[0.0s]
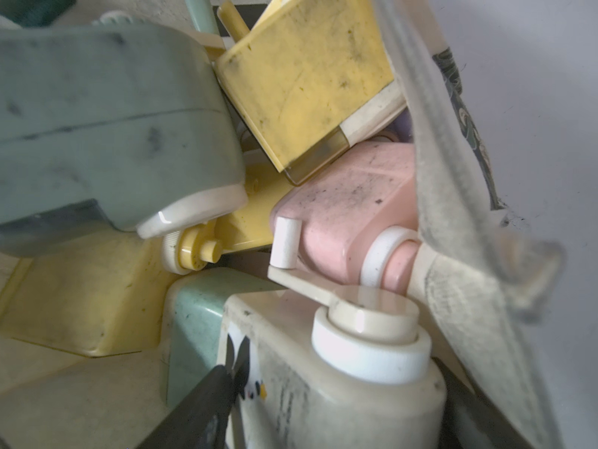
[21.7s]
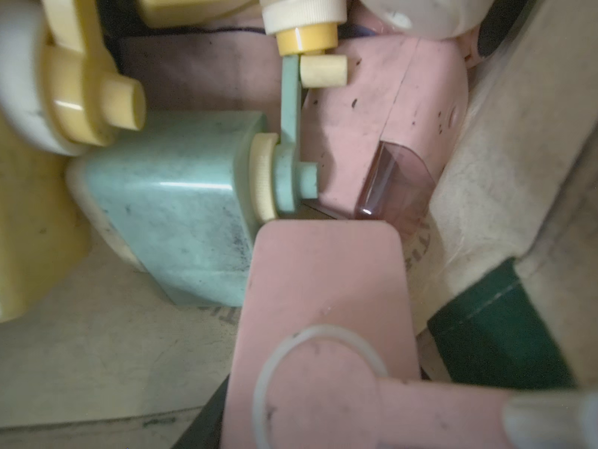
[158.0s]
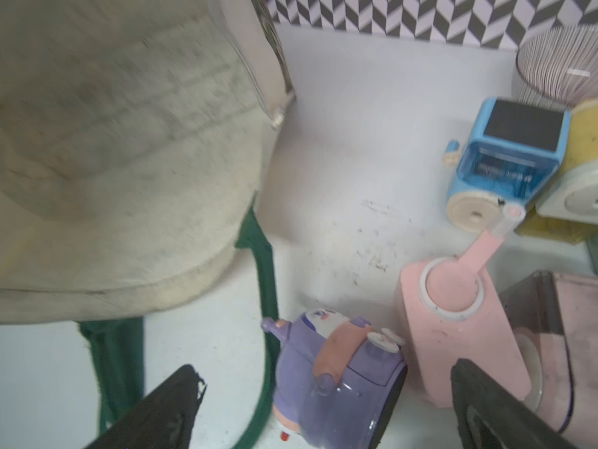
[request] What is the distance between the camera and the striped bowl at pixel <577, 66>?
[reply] 26.3 centimeters.
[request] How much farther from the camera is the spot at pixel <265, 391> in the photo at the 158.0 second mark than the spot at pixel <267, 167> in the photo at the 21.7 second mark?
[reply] 10.6 centimeters.
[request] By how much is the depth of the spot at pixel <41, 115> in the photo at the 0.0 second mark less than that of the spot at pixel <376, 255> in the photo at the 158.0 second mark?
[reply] 16.3 centimeters.
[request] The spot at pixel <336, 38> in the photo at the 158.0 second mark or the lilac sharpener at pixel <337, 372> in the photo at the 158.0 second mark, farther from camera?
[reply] The spot at pixel <336, 38> in the photo at the 158.0 second mark.
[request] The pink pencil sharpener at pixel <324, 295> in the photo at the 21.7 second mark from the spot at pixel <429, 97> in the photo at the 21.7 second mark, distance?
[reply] 7.6 centimeters.
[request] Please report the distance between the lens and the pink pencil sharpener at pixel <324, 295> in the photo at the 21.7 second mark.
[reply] 7.6 centimeters.
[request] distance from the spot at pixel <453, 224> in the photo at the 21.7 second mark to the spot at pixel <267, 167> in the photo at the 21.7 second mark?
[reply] 7.0 centimeters.
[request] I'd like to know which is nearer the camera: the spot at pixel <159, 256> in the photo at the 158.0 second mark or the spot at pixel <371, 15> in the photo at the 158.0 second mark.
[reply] The spot at pixel <159, 256> in the photo at the 158.0 second mark.
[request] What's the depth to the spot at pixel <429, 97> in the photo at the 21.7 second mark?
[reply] 9.2 centimeters.
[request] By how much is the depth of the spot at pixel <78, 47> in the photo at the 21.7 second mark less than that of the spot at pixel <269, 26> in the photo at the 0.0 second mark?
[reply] 3.9 centimeters.
